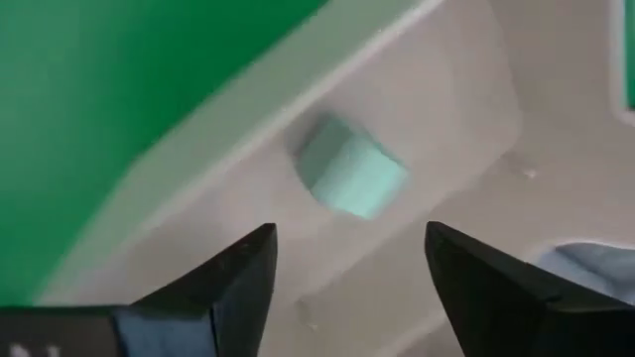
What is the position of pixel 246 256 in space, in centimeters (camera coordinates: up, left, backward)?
(-1.8, 1.8, -7.7)

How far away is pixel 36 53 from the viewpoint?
104 millimetres

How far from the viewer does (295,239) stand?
176 mm

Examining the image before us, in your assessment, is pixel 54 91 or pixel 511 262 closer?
pixel 511 262

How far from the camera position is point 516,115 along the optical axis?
0.185 metres

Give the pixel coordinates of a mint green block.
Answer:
(352, 177)

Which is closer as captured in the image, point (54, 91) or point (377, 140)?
point (54, 91)

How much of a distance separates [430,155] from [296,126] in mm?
81

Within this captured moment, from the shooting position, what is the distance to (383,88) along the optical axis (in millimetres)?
149

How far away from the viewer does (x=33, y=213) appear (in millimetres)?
130

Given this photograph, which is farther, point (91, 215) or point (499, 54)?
point (499, 54)

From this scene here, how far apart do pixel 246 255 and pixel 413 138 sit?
12.1 cm

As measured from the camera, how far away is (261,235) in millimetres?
91

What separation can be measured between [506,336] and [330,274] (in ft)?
0.431

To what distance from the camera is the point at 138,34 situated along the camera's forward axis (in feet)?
0.359

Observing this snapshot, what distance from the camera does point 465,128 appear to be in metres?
0.178

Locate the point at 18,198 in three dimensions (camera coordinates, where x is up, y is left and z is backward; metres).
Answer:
(-0.007, 0.119, -0.126)

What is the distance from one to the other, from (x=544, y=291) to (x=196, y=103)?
0.125m
